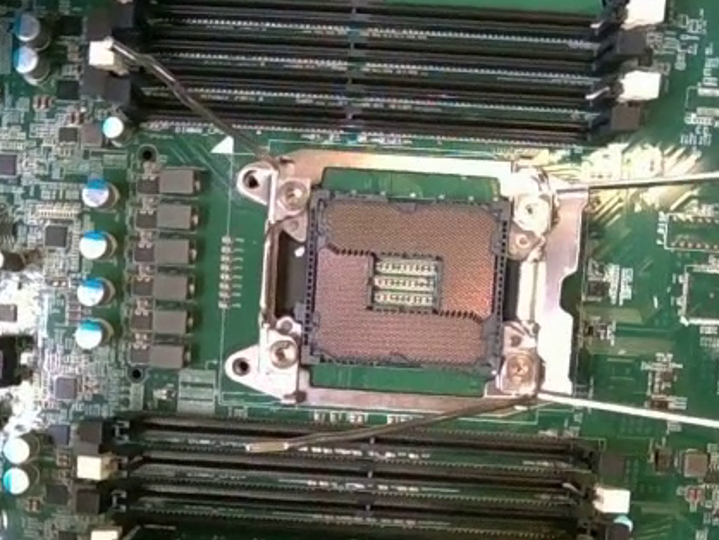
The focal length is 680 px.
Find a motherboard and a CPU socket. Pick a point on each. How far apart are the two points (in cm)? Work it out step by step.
Motherboard: pixel (198, 325), depth ≈ 20.6 cm
CPU socket: pixel (393, 282), depth ≈ 20.3 cm
Gap in the image plane ≈ 6.0 cm
Depth gap = 20.6 − 20.3 = 0.3 cm
Total distance = √(gap in the image plane² + depth gap²) = √(6.0² + 0.3²) = 6.0 cm
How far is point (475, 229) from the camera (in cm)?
20.0
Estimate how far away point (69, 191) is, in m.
0.20
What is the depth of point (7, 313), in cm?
20.6
